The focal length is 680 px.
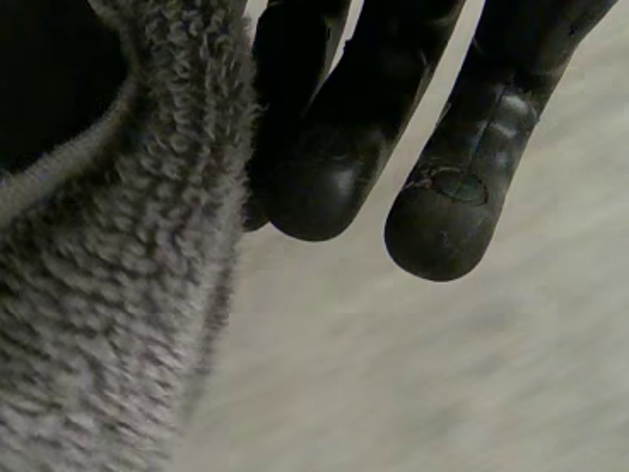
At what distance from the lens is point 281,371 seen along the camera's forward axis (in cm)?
52.1

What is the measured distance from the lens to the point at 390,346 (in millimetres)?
524

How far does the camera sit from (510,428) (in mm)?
506

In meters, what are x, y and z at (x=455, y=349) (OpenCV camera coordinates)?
(0.105, 0.086, 0.523)

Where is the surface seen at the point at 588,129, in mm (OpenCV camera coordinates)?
(211, -82, 562)

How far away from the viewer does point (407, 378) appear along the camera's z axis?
51.8 centimetres

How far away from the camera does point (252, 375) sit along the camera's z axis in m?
0.522

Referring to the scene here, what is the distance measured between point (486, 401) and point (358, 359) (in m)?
0.098

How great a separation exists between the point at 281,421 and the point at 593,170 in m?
0.309

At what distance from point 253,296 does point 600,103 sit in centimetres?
31.1

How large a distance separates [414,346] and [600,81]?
25.7 centimetres

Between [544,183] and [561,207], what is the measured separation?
0.074 ft

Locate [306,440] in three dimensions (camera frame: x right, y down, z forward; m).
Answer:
(-0.006, 0.155, 0.507)

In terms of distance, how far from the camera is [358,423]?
0.510 meters

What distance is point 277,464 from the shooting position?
0.502m

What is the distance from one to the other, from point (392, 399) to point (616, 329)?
170 millimetres

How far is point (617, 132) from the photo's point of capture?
55.9 cm

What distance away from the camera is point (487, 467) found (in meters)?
0.498
